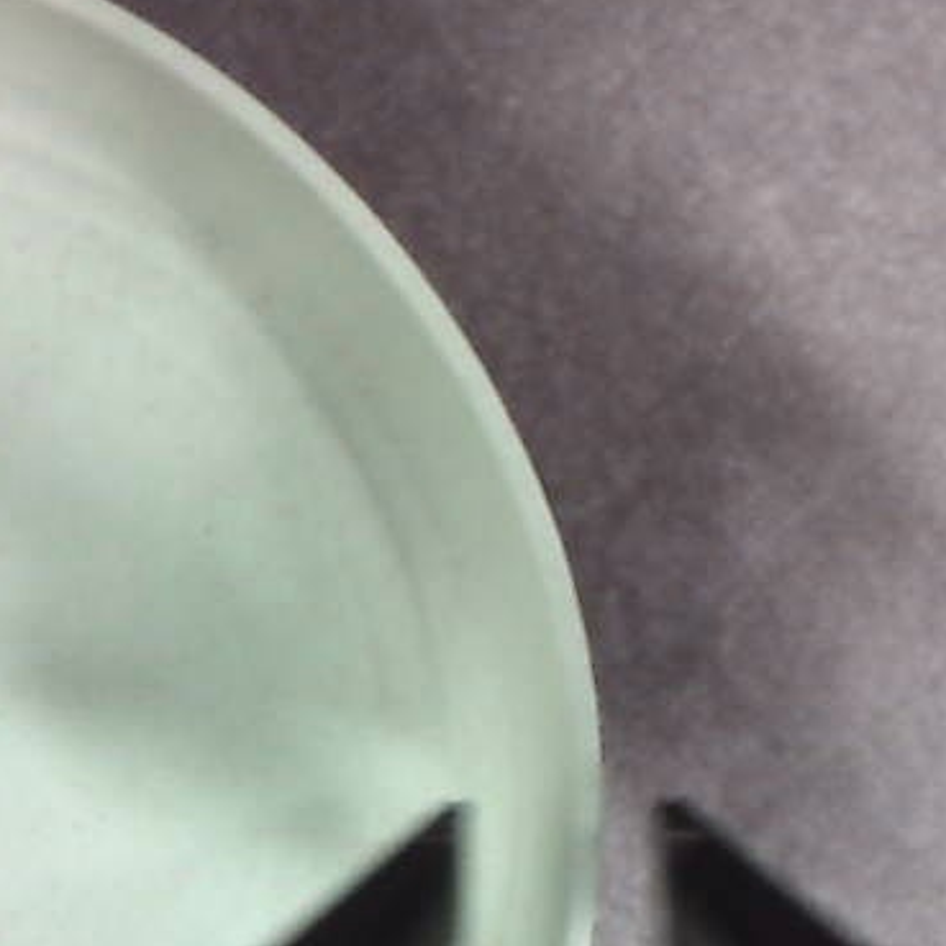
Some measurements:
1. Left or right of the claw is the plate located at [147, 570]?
left
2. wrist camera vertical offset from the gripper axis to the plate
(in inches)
up 0.8
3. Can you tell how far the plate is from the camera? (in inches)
6.2
